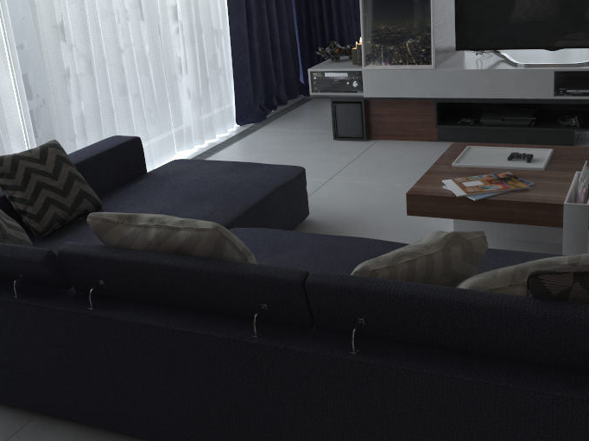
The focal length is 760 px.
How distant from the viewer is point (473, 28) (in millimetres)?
4928

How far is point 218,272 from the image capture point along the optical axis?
204 cm

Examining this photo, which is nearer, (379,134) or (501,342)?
(501,342)

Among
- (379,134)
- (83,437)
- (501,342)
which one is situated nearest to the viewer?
(501,342)

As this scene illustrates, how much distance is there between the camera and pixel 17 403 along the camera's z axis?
2.53m

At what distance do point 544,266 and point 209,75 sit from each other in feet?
13.7

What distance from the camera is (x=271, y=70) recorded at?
20.9 ft

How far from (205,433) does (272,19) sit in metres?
4.74

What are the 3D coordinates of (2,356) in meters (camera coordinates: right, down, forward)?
(-0.95, 0.44, 2.48)

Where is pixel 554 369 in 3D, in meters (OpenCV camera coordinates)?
(0.59, 0.34, 1.75)

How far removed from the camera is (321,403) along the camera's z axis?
1960 millimetres

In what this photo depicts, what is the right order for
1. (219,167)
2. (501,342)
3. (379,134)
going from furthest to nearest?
(379,134), (219,167), (501,342)

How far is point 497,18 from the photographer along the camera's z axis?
15.9ft

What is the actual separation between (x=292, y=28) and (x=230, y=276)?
16.6 ft

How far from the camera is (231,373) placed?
206cm

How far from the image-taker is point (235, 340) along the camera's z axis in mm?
2015

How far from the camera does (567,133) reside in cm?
477

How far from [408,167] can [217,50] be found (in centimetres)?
185

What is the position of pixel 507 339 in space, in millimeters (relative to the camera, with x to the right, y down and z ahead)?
(487, 272, 1764)

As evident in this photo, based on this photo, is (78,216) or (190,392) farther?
(78,216)

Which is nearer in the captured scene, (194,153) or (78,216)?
(78,216)

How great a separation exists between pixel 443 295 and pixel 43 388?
1365 mm

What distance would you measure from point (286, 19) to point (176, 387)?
16.0 feet
